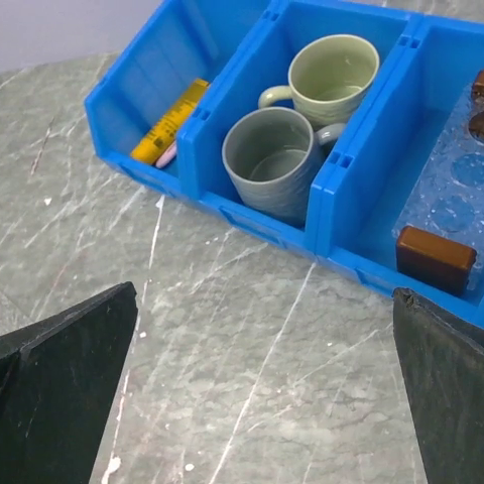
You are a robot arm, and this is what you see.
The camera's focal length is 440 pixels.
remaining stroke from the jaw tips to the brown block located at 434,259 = 12.5 centimetres
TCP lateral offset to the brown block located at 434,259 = right by 12.7 centimetres
